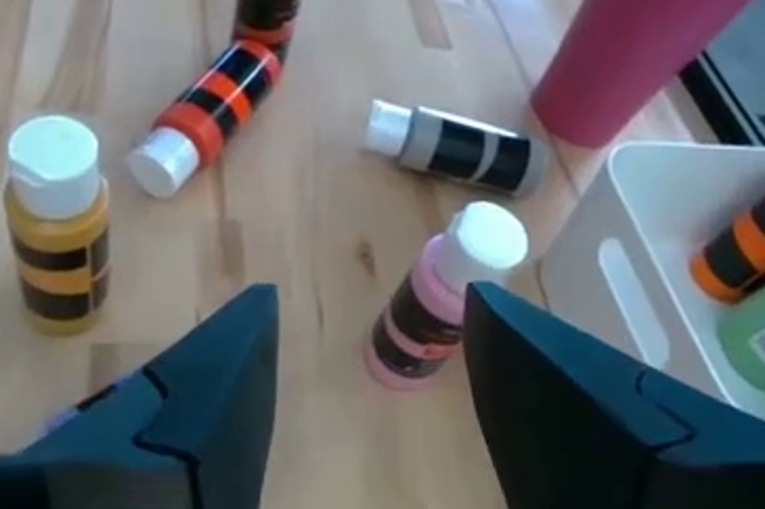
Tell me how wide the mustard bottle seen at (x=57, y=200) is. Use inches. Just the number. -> 1.2
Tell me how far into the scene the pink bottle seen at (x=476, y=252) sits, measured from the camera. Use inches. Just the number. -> 8.9
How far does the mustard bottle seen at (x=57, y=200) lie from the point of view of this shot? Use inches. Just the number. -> 8.4
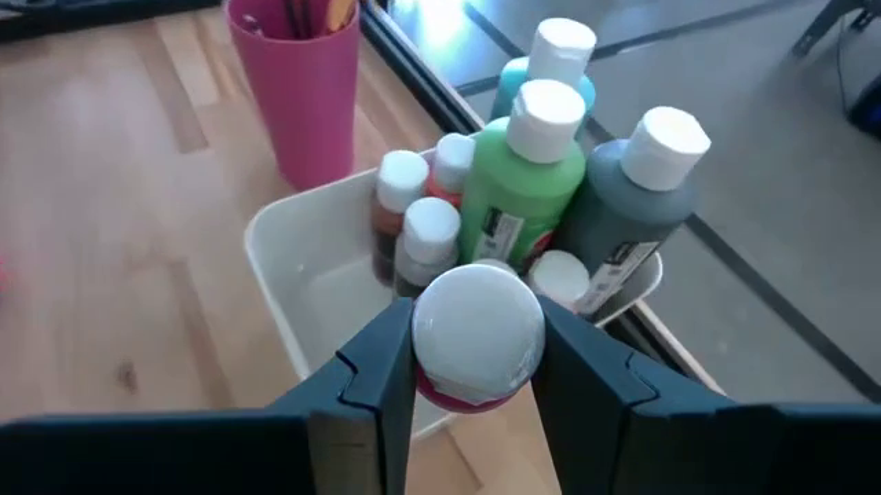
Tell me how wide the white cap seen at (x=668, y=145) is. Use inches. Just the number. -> 1.0
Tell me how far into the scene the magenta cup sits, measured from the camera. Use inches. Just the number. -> 10.2
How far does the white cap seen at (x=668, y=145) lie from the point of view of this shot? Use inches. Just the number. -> 6.7
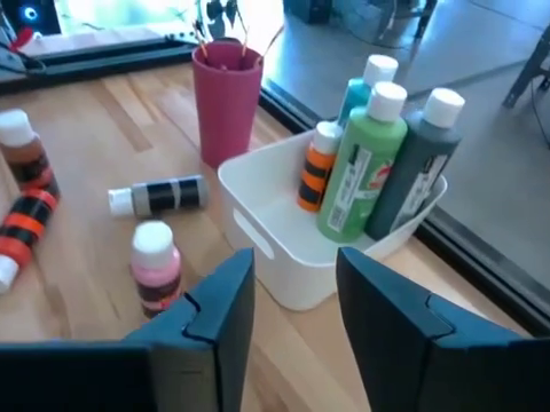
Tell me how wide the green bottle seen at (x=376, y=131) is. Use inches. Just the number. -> 1.9
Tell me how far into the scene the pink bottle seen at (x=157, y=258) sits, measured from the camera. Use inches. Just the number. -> 9.7
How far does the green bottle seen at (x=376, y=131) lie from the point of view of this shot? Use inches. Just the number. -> 11.9
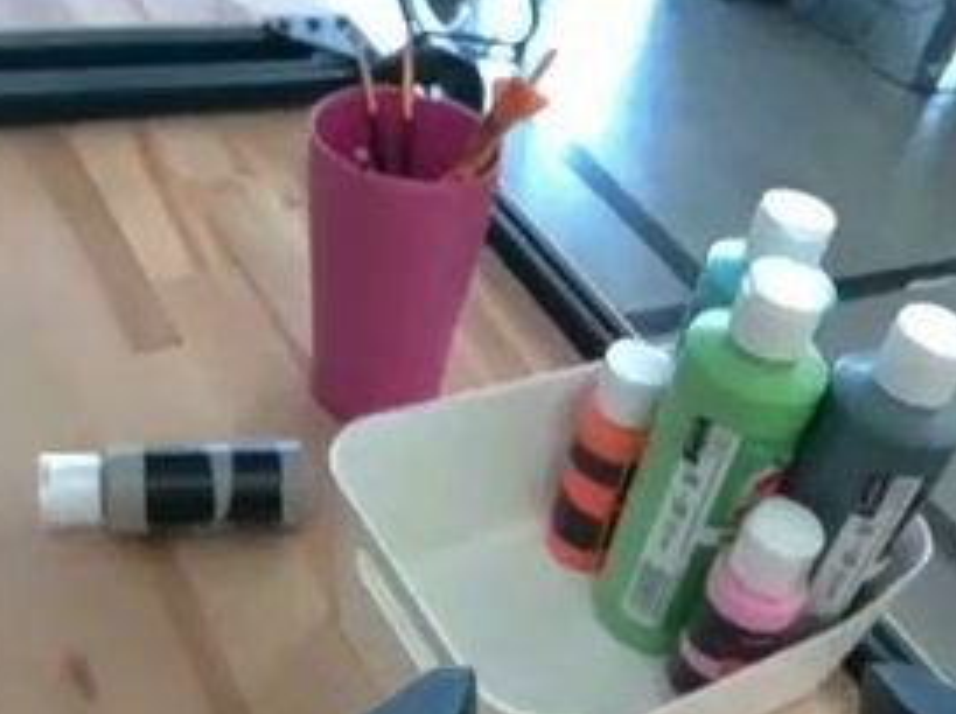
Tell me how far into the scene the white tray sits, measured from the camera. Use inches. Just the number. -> 17.9
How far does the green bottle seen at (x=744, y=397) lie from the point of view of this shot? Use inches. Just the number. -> 14.3
